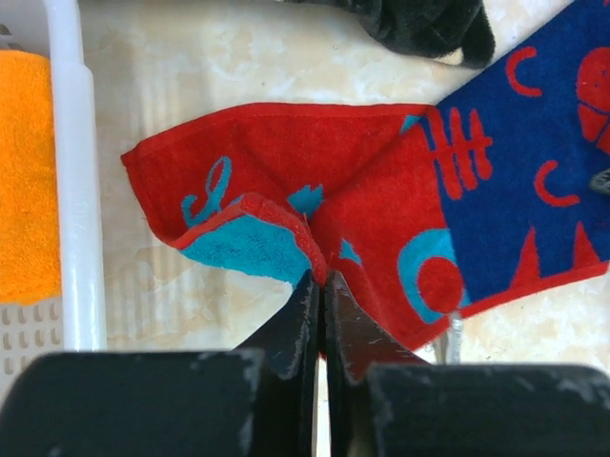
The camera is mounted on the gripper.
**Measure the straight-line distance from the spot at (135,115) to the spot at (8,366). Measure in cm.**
approximately 18.5 cm

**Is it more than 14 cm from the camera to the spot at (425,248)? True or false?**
true

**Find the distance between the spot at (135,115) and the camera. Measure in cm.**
approximately 29.5 cm

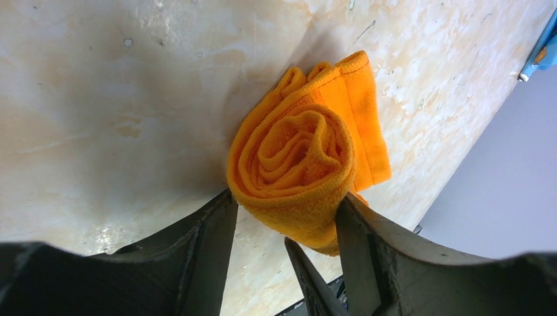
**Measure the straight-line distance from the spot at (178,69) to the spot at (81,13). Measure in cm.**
approximately 3.0 cm

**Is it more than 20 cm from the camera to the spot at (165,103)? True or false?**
false

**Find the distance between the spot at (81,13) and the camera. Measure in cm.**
approximately 7.2 cm

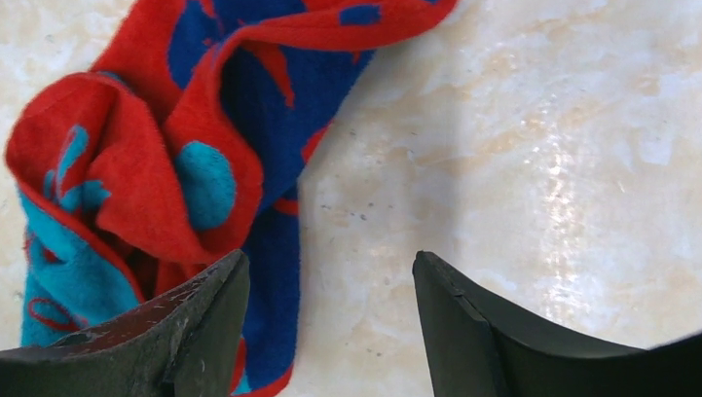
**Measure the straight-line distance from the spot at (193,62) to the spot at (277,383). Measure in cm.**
approximately 17.7 cm

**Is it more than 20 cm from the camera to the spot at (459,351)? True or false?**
false

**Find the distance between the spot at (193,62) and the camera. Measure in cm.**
approximately 21.5 cm

